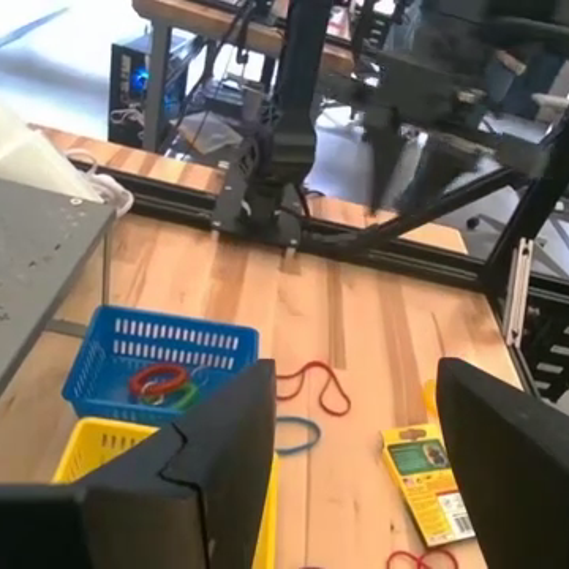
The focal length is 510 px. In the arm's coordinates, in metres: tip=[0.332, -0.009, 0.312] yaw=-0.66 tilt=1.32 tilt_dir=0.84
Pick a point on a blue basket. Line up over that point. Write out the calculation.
Blue basket: at (135, 339)
Spot straight below the gripper: below the image
Error right in the image: about -0.120 m
Error up in the image: about 0.301 m
Image right, in the arm's axes = (cos(yaw), sin(yaw)) = (cos(-0.66), sin(-0.66)) = (0.790, -0.613)
Image up, in the arm's axes = (-sin(yaw), cos(yaw)) = (0.613, 0.790)
Move = error right * image right + error up * image up = -0.120 * (0.790, -0.613) + 0.301 * (0.613, 0.790) = (0.090, 0.311) m
Target = tip + move = (0.332, -0.009) + (0.090, 0.311) = (0.422, 0.302) m
Length of the move = sqrt(0.090^2 + 0.311^2) = 0.324 m
Lined up already (within 0.02 m)? 0.324 >= 0.02, so no
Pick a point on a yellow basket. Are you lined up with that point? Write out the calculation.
Yellow basket: at (103, 437)
Spot straight below the gripper: below the image
Error right in the image: about -0.108 m
Error up in the image: about 0.174 m
Image right, in the arm's axes = (cos(yaw), sin(yaw)) = (cos(-0.66), sin(-0.66)) = (0.790, -0.613)
Image up, in the arm's axes = (-sin(yaw), cos(yaw)) = (0.613, 0.790)
Move = error right * image right + error up * image up = -0.108 * (0.790, -0.613) + 0.174 * (0.613, 0.790) = (0.021, 0.204) m
Target = tip + move = (0.332, -0.009) + (0.021, 0.204) = (0.353, 0.195) m
Length of the move = sqrt(0.021^2 + 0.204^2) = 0.205 m
Lined up (within 0.02 m)? 0.205 >= 0.02, so no
